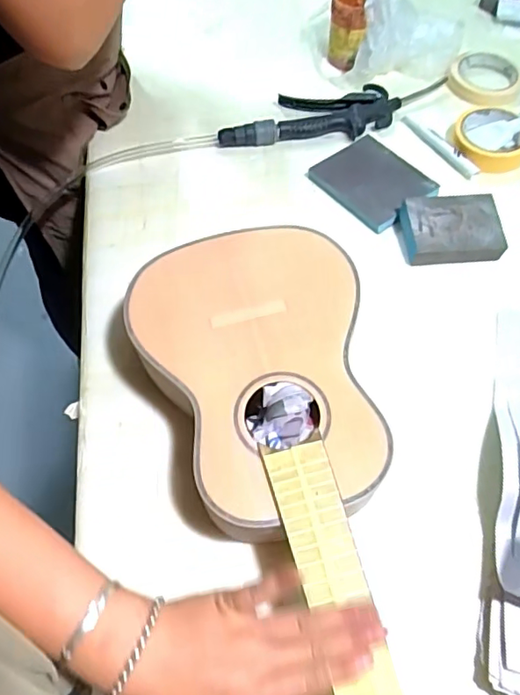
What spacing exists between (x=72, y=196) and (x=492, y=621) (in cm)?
66.3

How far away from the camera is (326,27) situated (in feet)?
2.540

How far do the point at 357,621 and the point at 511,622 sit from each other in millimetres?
136

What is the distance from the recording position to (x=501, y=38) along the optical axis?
0.795 metres

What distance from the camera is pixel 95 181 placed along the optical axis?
0.670 meters

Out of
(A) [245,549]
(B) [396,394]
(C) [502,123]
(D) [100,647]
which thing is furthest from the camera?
(C) [502,123]

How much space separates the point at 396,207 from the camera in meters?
0.595

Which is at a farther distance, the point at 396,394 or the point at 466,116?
the point at 466,116

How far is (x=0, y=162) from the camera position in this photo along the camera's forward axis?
2.245 feet

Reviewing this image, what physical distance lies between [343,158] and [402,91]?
0.163 metres

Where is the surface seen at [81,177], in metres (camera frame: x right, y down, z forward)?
(-0.222, -0.212, 0.686)

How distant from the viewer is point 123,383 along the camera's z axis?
1.705 ft

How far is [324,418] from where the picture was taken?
422 millimetres

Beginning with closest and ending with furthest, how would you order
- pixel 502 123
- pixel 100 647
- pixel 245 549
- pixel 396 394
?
pixel 100 647 < pixel 245 549 < pixel 396 394 < pixel 502 123

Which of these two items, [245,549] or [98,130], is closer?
[245,549]

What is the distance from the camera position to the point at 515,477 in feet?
1.413

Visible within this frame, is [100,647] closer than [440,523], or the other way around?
[100,647]

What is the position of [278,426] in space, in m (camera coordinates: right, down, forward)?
(0.014, 0.061, 0.426)

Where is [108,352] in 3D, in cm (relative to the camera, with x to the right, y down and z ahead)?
(-14.7, 0.5, 53.5)

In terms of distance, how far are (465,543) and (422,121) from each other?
519 millimetres

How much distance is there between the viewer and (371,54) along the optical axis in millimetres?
700

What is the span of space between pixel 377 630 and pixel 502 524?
0.495ft

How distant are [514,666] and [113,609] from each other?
10.74 inches
